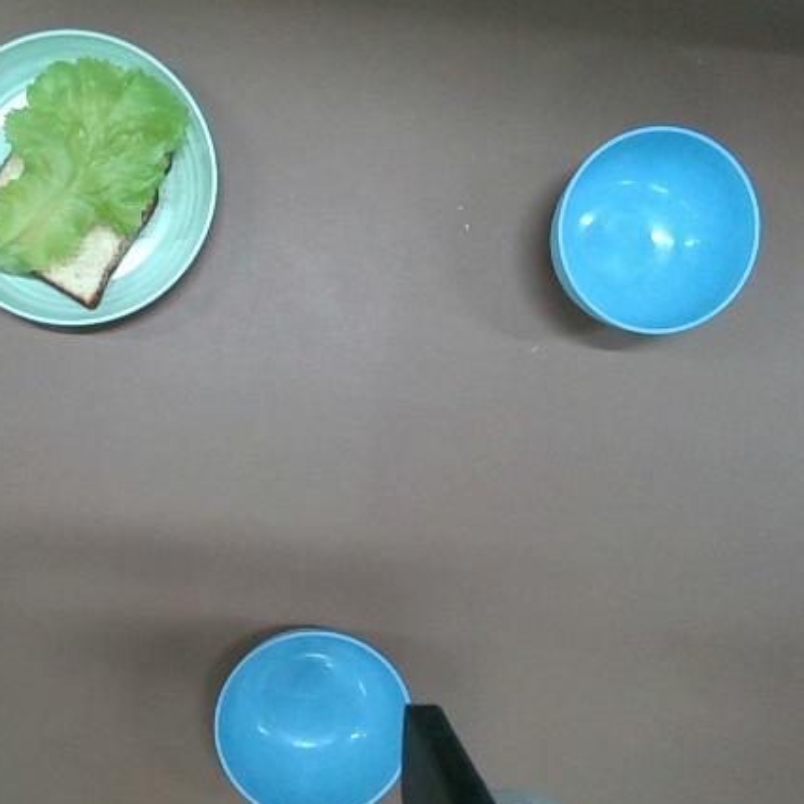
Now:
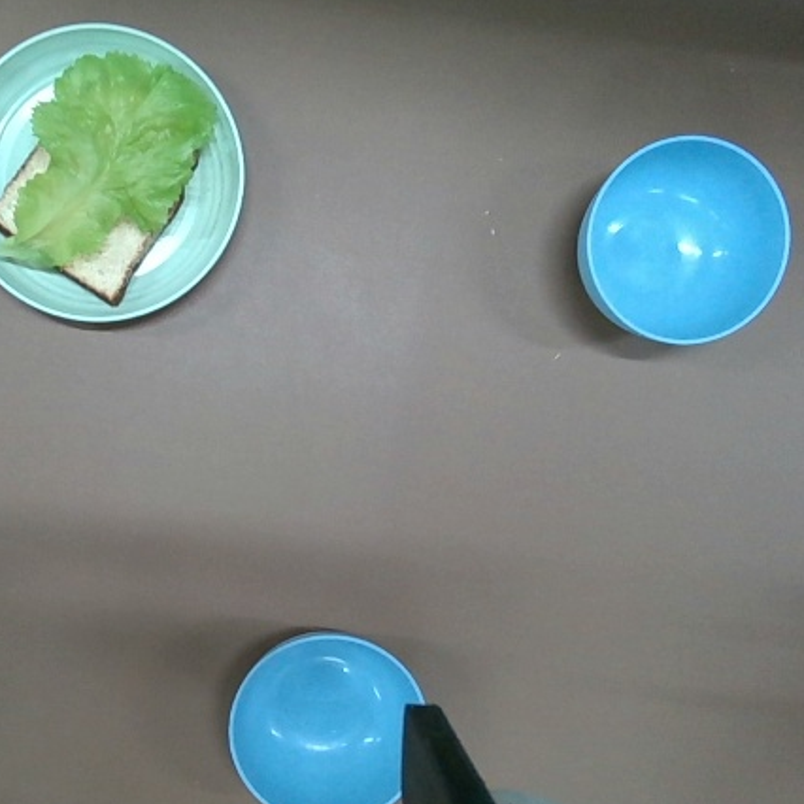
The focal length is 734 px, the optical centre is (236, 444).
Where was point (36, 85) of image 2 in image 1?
[9, 93]
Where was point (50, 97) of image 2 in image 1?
[22, 103]
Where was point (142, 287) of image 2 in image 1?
[119, 290]
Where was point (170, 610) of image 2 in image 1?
[155, 610]
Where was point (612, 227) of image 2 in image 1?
[585, 219]
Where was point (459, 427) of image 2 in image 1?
[438, 421]
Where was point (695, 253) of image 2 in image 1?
[668, 243]
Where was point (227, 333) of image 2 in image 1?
[205, 333]
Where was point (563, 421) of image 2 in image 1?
[541, 413]
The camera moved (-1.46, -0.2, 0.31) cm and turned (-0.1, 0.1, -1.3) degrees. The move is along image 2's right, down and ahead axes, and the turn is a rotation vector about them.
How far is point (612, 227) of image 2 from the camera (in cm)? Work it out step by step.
Match in image 1: (585, 219)
Lens distortion: small
With the camera's turn undone = (585, 219) rotated by (0.1, -0.1, 1.3) degrees = (589, 226)
Parallax in x = 589 − 612 = -23 px
Pixels from centre = 589 − 236 = 353 px
Depth = (focal length × move right − pixels from centre × move ahead) ÷ parallax = (734 × (-1.46) − 353 × 0.31) ÷ (-23) = (-1071.64 − 109.43) ÷ (-23) = -1181.07 ÷ (-23) = 51.4 cm
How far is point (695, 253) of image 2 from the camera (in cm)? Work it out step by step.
Match in image 1: (668, 243)
Lens distortion: small
With the camera's turn undone = (668, 243) rotated by (0.1, -0.1, 1.3) degrees = (671, 252)
Parallax in x = 671 − 695 = -24 px
Pixels from centre = 671 − 236 = 435 px
Depth = (focal length × move right − pixels from centre × move ahead) ÷ parallax = (734 × (-1.46) − 435 × 0.31) ÷ (-24) = (-1071.64 − 134.85) ÷ (-24) = -1206.49 ÷ (-24) = 50.3 cm
